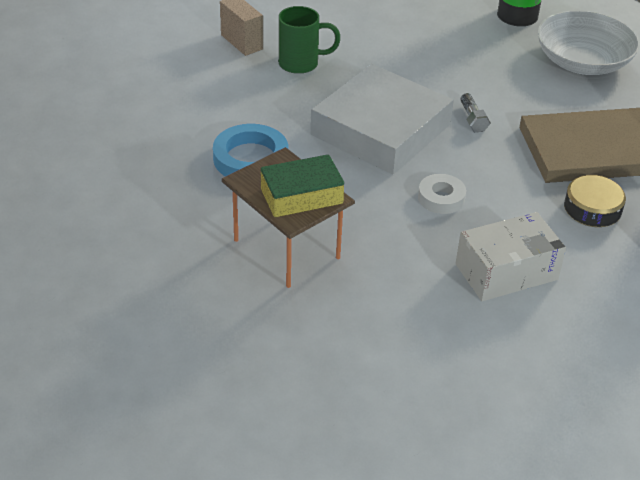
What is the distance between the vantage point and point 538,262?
1457 mm

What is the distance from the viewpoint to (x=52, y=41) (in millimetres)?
1900

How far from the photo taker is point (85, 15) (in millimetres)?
1965

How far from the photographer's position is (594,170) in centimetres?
165.2

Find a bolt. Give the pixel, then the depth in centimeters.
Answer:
(474,114), 172.7 centimeters

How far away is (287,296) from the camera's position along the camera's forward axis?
1.463 m

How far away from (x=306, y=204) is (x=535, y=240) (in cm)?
31.6

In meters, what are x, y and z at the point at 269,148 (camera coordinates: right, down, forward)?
(-0.079, -0.143, 1.696)

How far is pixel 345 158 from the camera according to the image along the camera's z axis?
66.32 inches

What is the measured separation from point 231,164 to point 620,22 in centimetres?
76.9

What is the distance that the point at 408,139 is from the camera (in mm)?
1647

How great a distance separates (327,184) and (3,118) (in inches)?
24.48

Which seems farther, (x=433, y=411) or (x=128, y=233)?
(x=128, y=233)

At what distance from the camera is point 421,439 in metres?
1.296

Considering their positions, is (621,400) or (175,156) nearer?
(621,400)

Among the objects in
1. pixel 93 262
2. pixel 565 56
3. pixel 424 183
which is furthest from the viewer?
pixel 565 56

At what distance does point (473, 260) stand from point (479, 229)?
0.157ft

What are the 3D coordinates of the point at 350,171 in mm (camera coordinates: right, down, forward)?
(47, -105, 1662)

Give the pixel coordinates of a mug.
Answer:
[302,39]
